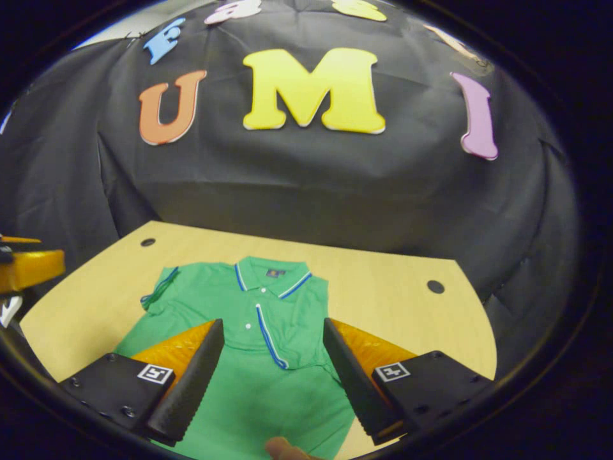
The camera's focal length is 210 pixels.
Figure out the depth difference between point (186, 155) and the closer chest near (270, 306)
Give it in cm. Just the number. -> 14.3
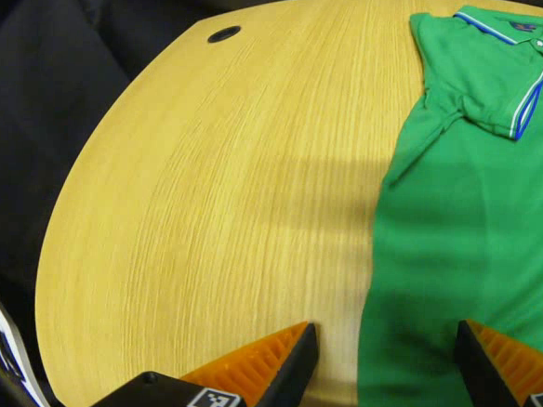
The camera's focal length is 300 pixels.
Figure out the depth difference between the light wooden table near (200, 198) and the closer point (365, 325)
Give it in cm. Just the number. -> 8.7
